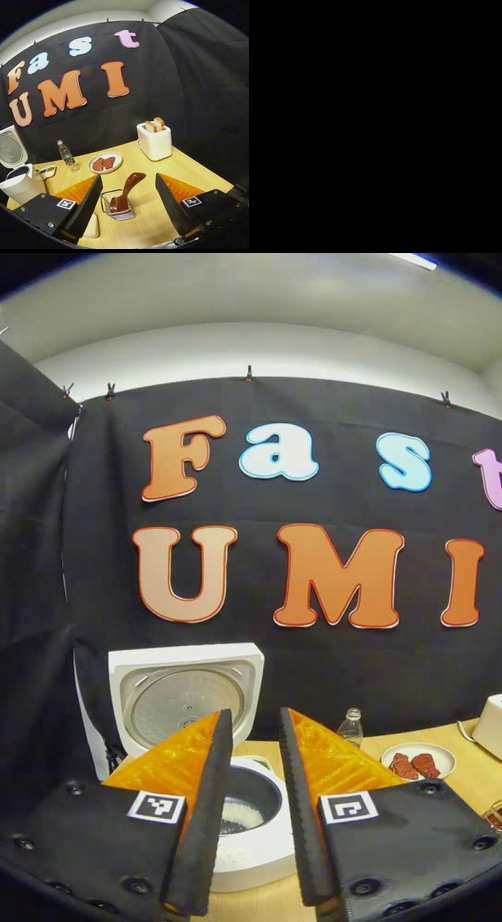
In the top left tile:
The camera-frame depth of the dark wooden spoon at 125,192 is 195mm.
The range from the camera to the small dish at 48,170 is 552mm.
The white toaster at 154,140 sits 438mm from the camera.
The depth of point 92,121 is 744mm.
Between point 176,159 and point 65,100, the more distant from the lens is point 65,100.
